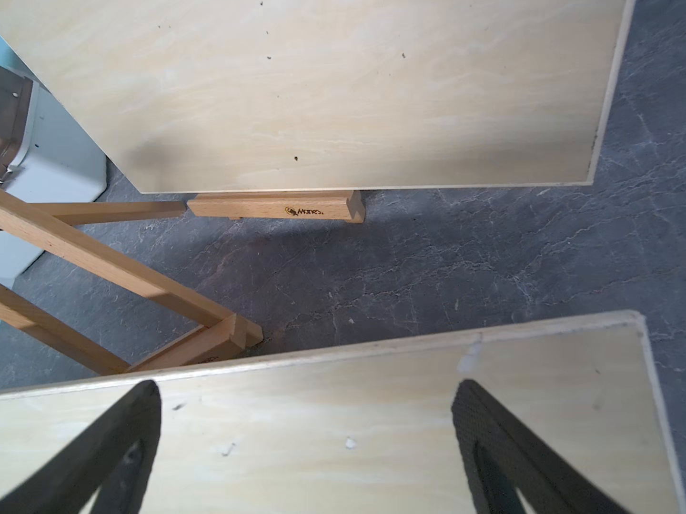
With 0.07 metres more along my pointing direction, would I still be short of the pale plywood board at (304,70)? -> Yes
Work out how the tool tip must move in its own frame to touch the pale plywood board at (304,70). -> 0.005 metres to the left, then 0.079 metres up, then 0.167 metres forward
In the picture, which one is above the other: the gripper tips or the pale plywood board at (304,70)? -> The pale plywood board at (304,70)
